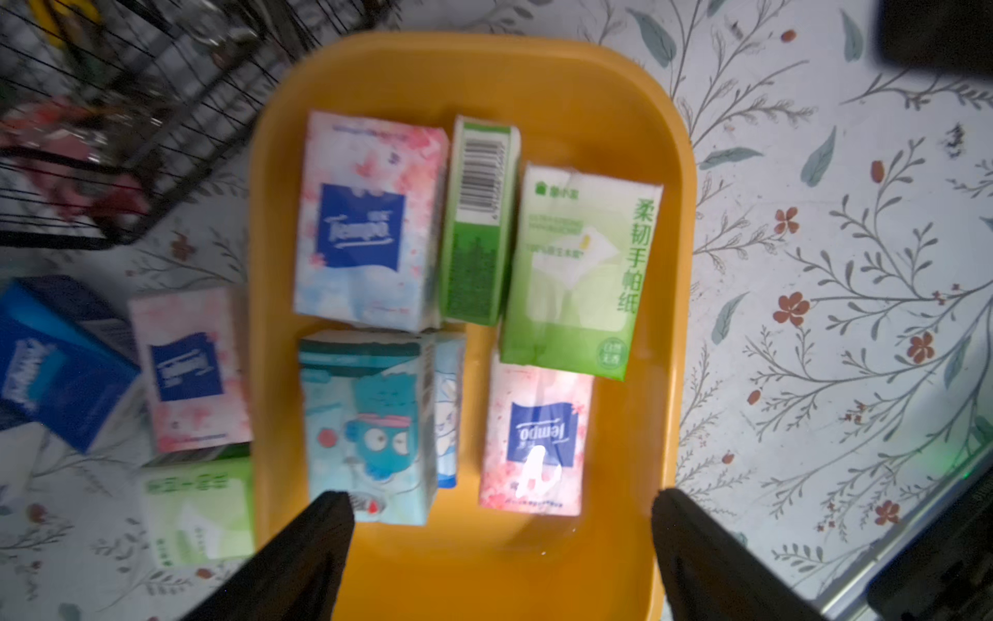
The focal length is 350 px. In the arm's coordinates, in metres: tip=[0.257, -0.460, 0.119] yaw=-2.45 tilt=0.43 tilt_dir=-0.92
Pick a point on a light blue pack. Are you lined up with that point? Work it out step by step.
Light blue pack: at (367, 373)
Where the gripper would land: (492, 416)
Gap right in the image ≈ -0.048 m
Gap up in the image ≈ 0.025 m
Image right, in the arm's axes = (cos(yaw), sin(yaw)) = (cos(-2.45), sin(-2.45)) = (-0.770, -0.638)
Image up, in the arm's axes = (-sin(yaw), cos(yaw)) = (0.638, -0.770)
Move = gap right × image right + gap up × image up = -0.048 × (-0.770, -0.638) + 0.025 × (0.638, -0.770) = (0.053, 0.011) m
Goal = tip + move = (0.257, -0.460) + (0.053, 0.011) = (0.310, -0.449) m
Length of the move = √(0.053² + 0.011²) = 0.054 m
Lined up (within 0.02 m)? 0.054 ≥ 0.02, so no
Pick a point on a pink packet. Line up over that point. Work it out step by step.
Pink packet: at (539, 399)
Where the gripper would land: (492, 416)
Gap right in the image ≈ 0.022 m
Gap up in the image ≈ 0.008 m
Image right, in the arm's axes = (cos(yaw), sin(yaw)) = (cos(-2.45), sin(-2.45)) = (-0.770, -0.638)
Image up, in the arm's axes = (-sin(yaw), cos(yaw)) = (0.638, -0.770)
Move = gap right × image right + gap up × image up = 0.022 × (-0.770, -0.638) + 0.008 × (0.638, -0.770) = (-0.012, -0.020) m
Goal = tip + move = (0.257, -0.460) + (-0.012, -0.020) = (0.245, -0.480) m
Length of the move = √((-0.012)² + (-0.020)²) = 0.023 m
Lined up before moving (within 0.02 m)? 0.023 ≥ 0.02, so no
